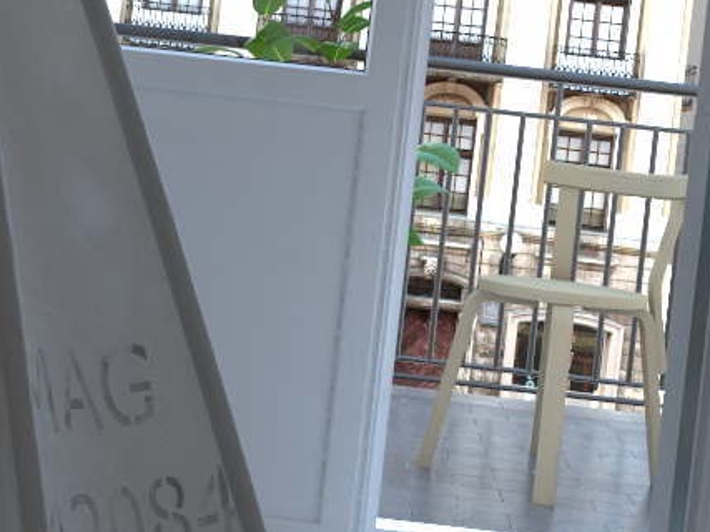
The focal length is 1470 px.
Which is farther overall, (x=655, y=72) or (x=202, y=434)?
(x=655, y=72)

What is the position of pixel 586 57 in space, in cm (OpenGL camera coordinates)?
(384, 347, -2435)

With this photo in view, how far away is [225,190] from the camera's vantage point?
231cm

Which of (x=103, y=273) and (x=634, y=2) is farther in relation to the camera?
(x=634, y=2)

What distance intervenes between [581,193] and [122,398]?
120 inches

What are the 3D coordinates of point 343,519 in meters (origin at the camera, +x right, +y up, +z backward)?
(-0.02, -0.39, -2.33)

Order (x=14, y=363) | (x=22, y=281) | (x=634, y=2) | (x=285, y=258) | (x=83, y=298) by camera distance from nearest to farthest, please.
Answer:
(x=14, y=363) → (x=22, y=281) → (x=83, y=298) → (x=285, y=258) → (x=634, y=2)

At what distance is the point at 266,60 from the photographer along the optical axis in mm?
2299

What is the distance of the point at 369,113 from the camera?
90.1 inches

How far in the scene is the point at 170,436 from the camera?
1.51m

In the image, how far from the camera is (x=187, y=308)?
5.01 feet

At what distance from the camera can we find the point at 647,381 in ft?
10.9

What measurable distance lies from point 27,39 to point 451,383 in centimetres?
196

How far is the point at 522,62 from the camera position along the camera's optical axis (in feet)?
79.7

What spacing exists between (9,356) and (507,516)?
184cm

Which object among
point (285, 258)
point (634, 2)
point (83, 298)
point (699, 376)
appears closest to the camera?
point (83, 298)

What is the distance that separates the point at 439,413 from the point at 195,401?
71.1 inches

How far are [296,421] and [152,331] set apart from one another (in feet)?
2.77

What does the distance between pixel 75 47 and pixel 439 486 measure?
1831mm

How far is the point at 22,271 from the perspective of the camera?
54.0 inches

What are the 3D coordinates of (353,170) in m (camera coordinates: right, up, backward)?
(0.00, 0.15, -2.30)

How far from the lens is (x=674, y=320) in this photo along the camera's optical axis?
1778 mm

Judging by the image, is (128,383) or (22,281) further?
(128,383)
